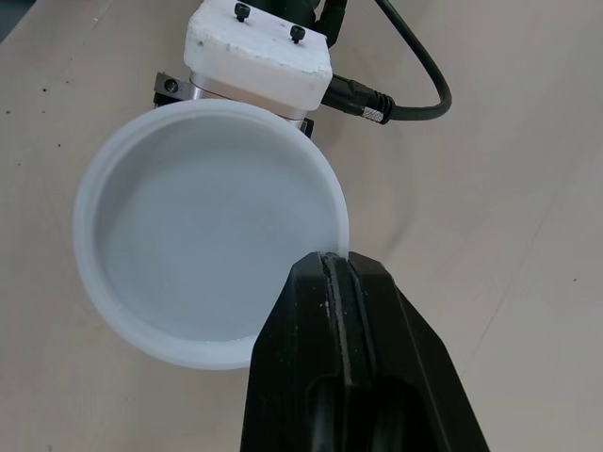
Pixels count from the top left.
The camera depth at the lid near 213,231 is 10.3 centimetres.
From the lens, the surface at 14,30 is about 19.2 centimetres away.
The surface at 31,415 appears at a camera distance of 19.7 centimetres.
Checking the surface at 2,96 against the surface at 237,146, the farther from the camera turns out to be the surface at 2,96.
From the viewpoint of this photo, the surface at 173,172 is 9.6 centimetres away.
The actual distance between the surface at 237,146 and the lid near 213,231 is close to 2.5 centimetres.
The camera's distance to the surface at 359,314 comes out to 6.6 centimetres.
